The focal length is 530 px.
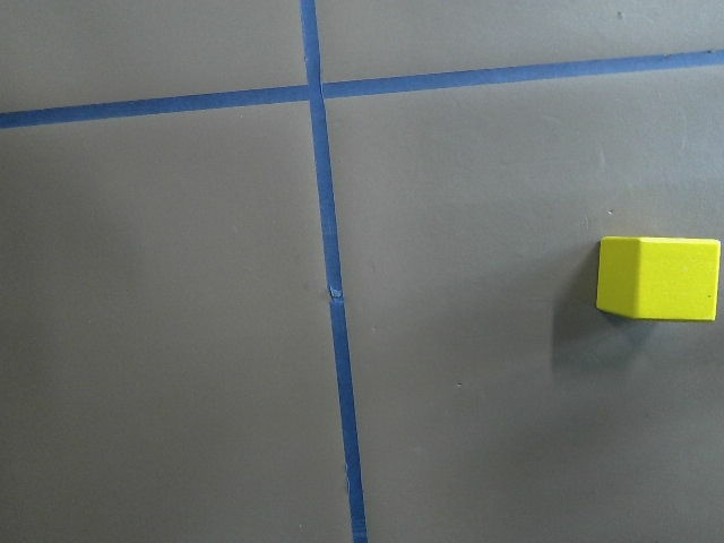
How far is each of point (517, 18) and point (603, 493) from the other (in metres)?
0.33

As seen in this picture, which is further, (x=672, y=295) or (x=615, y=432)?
(x=615, y=432)

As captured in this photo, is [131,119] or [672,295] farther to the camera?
[131,119]

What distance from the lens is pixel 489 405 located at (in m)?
0.36

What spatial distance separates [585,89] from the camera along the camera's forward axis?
349 mm

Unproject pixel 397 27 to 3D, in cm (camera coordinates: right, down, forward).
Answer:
(2.3, -16.1, 34.3)

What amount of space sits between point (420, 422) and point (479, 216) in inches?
5.68

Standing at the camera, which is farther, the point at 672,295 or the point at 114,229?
the point at 114,229

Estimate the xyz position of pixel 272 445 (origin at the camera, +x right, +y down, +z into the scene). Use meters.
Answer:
(-0.061, 0.115, 0.354)

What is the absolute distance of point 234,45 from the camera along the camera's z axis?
0.34m

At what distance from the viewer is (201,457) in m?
0.35

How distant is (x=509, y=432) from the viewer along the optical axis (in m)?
0.36

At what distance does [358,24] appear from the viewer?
0.34m

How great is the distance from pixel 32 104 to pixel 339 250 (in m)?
0.22

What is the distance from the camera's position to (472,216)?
1.151 ft

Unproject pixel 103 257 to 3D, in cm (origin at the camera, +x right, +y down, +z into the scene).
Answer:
(-16.9, -1.1, 34.4)

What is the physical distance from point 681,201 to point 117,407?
1.321ft

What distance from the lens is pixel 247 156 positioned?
0.34 m

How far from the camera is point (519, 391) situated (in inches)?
14.08

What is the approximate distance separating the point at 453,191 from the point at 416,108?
2.35 inches

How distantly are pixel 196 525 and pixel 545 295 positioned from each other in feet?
0.93
